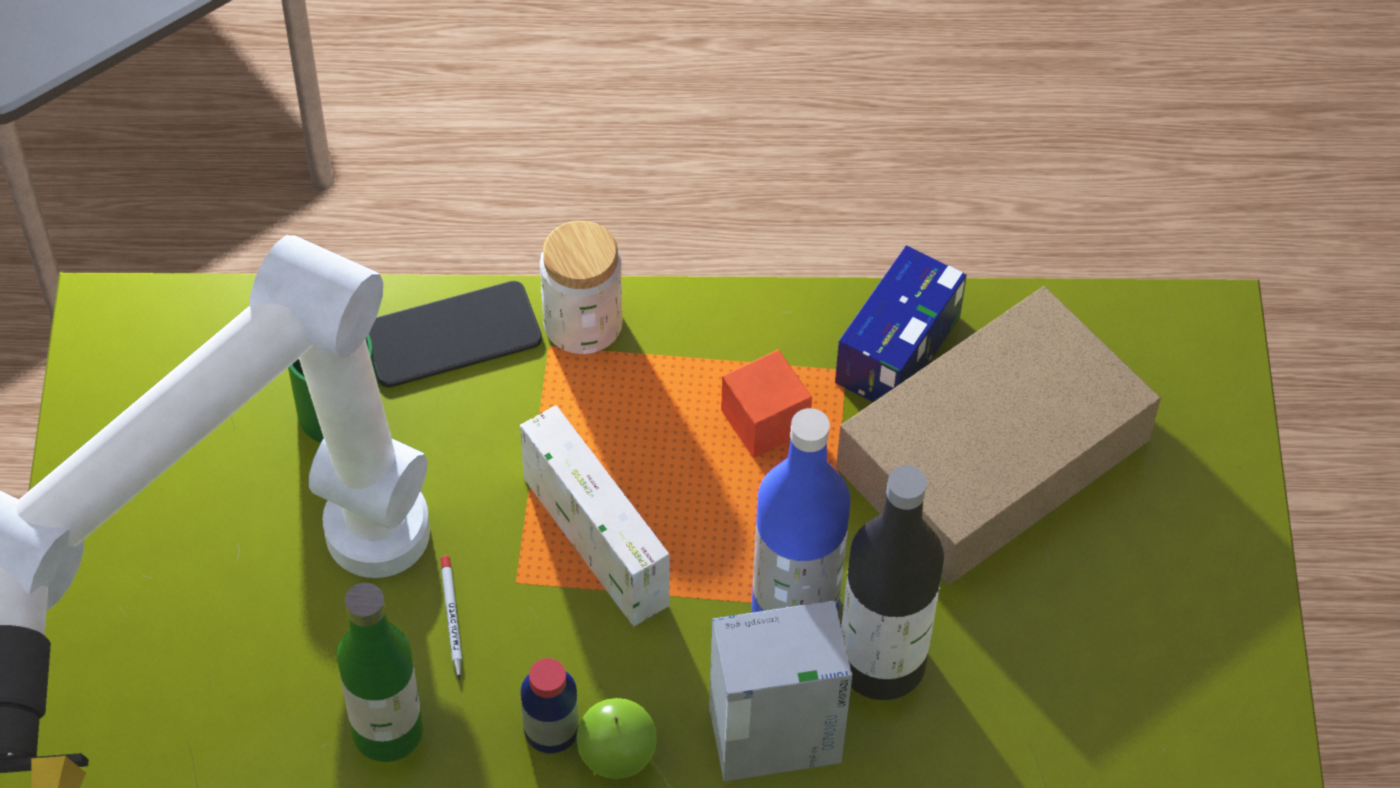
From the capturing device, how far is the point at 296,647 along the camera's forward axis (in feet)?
8.240

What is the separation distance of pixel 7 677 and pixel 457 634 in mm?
492

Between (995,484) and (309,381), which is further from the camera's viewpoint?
(995,484)

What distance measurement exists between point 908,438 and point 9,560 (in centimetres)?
80.1

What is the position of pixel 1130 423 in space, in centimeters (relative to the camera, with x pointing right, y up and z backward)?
(38.0, -2.6, -256.8)

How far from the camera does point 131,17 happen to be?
3271 millimetres

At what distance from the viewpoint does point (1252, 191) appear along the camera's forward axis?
3732mm

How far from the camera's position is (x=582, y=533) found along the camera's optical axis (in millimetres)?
2522

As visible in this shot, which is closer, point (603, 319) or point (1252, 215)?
point (603, 319)

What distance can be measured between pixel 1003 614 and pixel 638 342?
427mm

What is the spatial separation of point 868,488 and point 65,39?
1191 millimetres

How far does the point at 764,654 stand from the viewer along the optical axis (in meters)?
2.330

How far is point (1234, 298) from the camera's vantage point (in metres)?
2.721

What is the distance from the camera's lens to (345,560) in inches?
99.73

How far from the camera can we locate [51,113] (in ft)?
12.387

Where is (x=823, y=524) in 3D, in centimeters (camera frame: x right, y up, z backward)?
(10.0, -10.6, -235.7)

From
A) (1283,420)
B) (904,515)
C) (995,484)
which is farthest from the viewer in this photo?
(1283,420)
